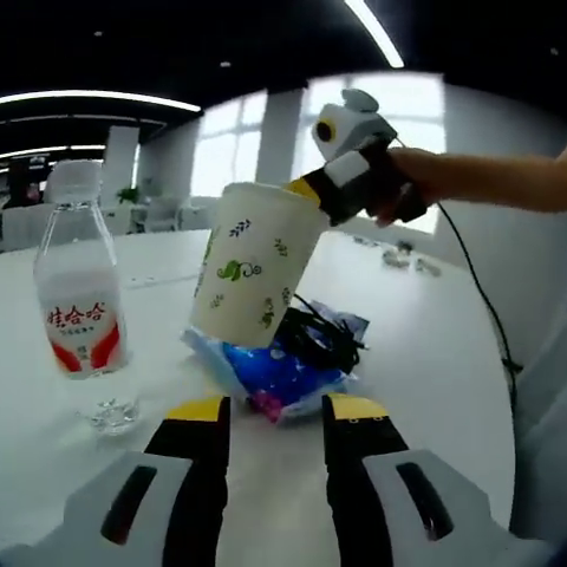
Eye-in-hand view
- Splitting the image with a vertical line between the bottle @ <76, 262> and the paper cup, is the bottle @ <76, 262> in the left or right part?
- Left.
- Is pulling the paper cup to the right in the photo a way to move it away from the bottle @ <76, 262>?
- Yes.
